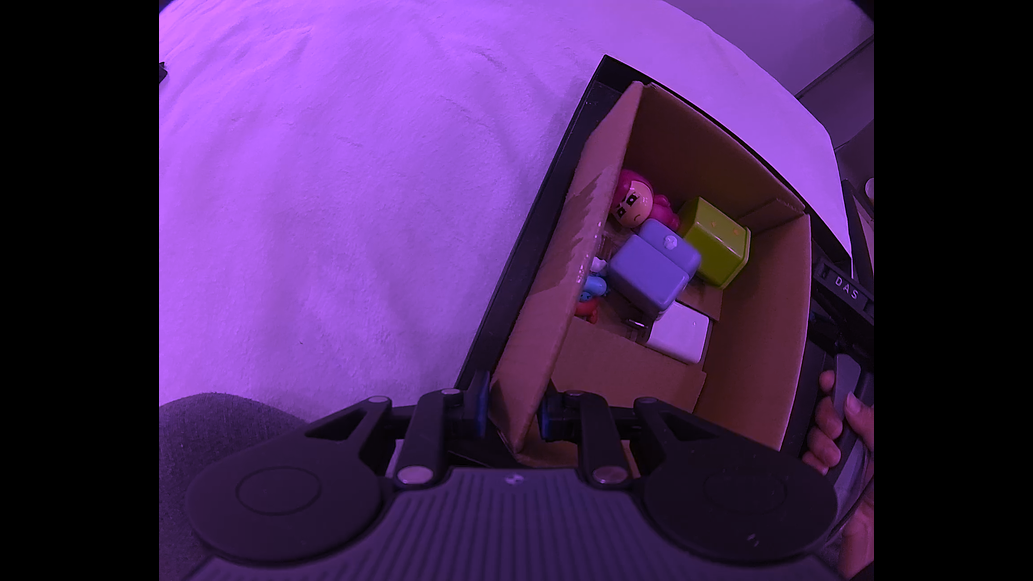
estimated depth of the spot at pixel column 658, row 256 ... 16 cm
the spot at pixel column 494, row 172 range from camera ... 21 cm
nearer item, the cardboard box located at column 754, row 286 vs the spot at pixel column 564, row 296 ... the spot at pixel column 564, row 296
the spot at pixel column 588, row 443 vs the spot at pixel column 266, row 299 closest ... the spot at pixel column 588, row 443
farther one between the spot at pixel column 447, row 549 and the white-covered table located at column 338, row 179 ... the white-covered table located at column 338, row 179
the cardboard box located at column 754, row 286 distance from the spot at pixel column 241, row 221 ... 36 cm
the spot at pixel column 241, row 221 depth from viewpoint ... 18 cm
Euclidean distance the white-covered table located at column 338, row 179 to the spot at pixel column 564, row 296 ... 18 cm
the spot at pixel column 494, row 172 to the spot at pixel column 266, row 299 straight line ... 17 cm
